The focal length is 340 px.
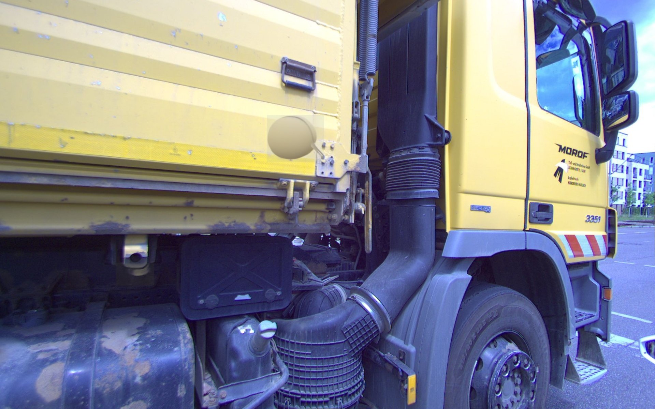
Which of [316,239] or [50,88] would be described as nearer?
[50,88]

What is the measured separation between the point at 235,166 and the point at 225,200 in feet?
1.12

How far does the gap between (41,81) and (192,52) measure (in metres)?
0.46

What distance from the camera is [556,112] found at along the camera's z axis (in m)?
2.04

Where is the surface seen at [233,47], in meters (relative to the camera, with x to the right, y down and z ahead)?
(-0.30, -0.49, 1.06)

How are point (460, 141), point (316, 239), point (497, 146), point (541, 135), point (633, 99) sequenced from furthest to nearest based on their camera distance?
point (316, 239) → point (633, 99) → point (541, 135) → point (497, 146) → point (460, 141)

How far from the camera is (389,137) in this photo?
6.26 ft

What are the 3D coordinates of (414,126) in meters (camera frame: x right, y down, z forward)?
(0.42, -0.38, 1.66)

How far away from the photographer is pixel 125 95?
1.15m

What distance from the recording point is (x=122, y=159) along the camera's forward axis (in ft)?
3.78

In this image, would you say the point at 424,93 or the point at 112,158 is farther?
the point at 424,93

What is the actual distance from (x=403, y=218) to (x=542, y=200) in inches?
38.1

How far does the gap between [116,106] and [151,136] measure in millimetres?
136

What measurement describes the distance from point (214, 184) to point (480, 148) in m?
1.14

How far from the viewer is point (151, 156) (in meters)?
1.21

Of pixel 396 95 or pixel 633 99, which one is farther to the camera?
pixel 633 99

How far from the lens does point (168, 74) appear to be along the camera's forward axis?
1.24 m

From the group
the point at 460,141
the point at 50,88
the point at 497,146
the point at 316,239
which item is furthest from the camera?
the point at 316,239

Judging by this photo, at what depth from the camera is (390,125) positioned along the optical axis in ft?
5.86

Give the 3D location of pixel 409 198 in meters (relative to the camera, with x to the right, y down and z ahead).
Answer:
(0.39, -0.04, 1.66)

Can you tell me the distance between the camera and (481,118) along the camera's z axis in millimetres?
1624

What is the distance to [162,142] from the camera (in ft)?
4.07

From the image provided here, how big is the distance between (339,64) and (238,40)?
1.14ft
